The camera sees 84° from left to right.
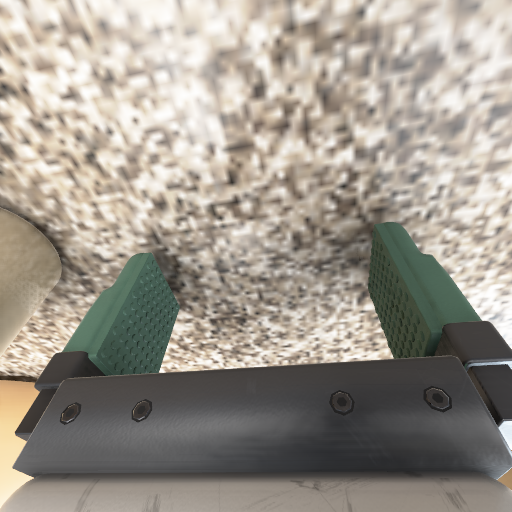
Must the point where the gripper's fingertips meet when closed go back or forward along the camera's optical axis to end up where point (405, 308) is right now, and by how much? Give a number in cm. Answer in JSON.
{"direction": "back", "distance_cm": 4.3}

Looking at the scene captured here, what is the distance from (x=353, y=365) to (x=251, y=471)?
0.029 meters

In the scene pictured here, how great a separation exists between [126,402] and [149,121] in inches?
3.55

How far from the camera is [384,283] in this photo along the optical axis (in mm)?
107

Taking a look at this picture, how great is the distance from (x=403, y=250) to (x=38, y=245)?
0.152 metres

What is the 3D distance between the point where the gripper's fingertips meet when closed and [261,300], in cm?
3.3

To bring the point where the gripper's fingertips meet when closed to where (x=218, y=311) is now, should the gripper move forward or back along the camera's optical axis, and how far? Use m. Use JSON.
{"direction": "forward", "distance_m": 0.035}

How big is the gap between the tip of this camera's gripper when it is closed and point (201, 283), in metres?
0.040

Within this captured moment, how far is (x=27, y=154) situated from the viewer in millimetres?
111

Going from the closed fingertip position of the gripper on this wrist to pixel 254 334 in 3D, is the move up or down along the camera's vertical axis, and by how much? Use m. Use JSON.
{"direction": "down", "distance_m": 0.043}

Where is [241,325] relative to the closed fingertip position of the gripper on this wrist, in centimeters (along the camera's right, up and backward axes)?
(-1.2, -3.6, -4.3)

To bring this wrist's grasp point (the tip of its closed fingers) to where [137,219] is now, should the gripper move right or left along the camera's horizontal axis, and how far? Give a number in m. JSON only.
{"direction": "left", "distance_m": 0.057}

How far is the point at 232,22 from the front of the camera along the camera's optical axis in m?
0.083

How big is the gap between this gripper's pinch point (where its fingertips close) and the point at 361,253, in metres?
0.048

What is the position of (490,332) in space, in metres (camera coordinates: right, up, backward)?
(0.056, -0.018, -0.067)

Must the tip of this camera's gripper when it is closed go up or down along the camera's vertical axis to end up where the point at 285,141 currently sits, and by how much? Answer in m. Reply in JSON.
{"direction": "up", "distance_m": 0.049}

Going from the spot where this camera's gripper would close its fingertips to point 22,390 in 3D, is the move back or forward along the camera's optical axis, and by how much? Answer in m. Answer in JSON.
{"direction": "forward", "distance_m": 0.085}

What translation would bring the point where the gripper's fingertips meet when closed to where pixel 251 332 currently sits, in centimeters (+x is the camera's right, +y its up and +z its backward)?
(-0.6, -4.1, -4.7)

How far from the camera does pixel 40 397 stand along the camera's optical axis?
0.257ft

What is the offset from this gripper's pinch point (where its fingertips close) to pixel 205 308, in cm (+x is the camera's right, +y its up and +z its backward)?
(-3.3, -2.4, -3.4)
